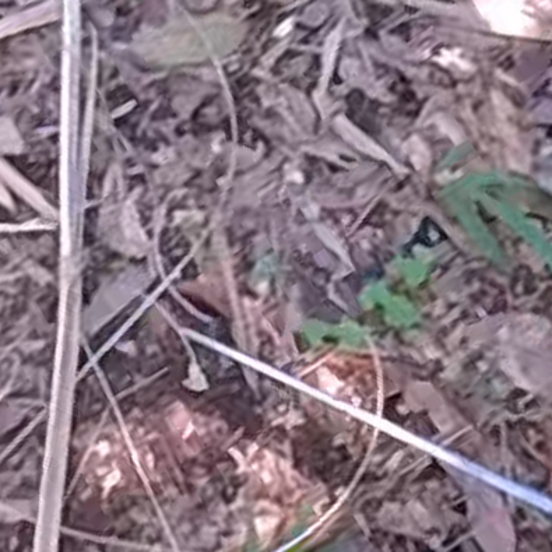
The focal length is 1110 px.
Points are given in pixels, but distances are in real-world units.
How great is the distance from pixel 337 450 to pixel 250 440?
5.4 centimetres

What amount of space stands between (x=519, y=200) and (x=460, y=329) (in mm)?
102

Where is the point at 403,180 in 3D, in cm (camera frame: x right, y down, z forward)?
(8.8, -6.7, 78.7)

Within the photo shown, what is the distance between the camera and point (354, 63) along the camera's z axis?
82.8 centimetres

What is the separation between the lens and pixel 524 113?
810 millimetres

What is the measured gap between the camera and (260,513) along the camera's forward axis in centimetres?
69.0

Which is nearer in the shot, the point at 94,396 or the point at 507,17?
the point at 94,396

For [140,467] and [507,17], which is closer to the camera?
[140,467]

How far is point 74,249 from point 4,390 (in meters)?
0.104

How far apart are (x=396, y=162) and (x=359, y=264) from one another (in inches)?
3.18

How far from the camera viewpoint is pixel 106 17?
835 mm

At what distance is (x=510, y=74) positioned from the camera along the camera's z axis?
82.6cm

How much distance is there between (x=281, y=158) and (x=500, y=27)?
0.200 meters

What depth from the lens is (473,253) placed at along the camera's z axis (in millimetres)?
768

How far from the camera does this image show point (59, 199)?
29.62 inches

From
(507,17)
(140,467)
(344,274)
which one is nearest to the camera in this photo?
(140,467)

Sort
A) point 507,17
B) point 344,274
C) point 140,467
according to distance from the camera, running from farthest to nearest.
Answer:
point 507,17 > point 344,274 > point 140,467

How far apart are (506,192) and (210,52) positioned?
23.7cm

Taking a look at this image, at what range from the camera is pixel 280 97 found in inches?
32.07

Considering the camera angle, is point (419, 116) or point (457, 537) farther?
point (419, 116)

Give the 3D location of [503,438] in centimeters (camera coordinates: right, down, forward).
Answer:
(14.0, 10.0, 72.1)

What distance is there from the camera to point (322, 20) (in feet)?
2.758

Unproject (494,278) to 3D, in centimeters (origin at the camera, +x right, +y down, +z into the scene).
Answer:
(14.5, 0.1, 76.4)
